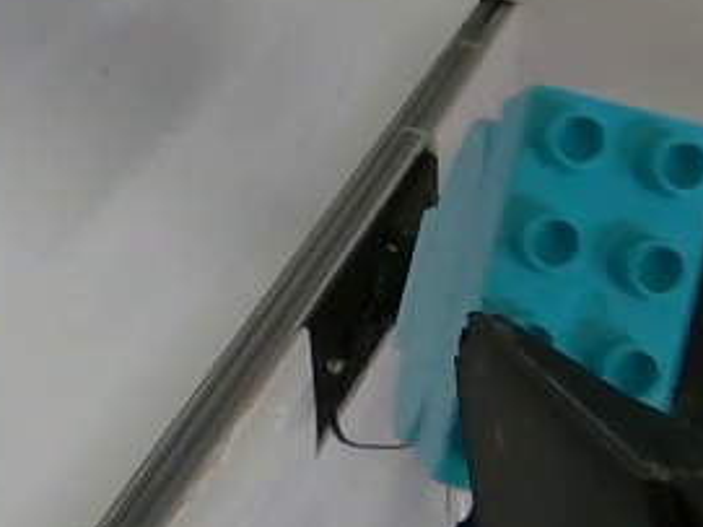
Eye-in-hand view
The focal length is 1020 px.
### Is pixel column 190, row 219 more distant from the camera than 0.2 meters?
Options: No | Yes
Yes

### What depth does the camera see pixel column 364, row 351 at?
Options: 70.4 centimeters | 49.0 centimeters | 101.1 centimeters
70.4 centimeters

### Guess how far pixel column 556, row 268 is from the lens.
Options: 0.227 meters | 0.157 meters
0.157 meters

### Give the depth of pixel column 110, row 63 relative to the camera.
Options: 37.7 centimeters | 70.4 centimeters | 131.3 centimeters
37.7 centimeters

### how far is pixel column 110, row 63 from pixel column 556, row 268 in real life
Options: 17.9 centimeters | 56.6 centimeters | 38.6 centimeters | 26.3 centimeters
26.3 centimeters

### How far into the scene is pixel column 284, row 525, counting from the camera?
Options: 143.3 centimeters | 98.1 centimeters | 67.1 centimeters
67.1 centimeters

